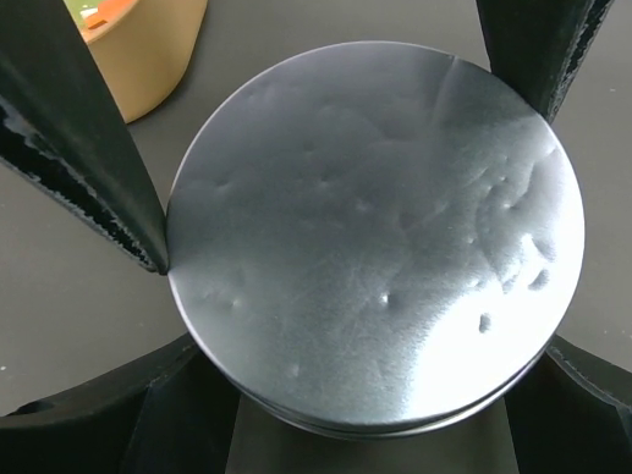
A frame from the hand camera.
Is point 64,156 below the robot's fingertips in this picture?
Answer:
No
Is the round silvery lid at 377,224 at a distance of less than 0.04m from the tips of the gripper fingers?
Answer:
No
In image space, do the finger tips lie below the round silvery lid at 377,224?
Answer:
Yes
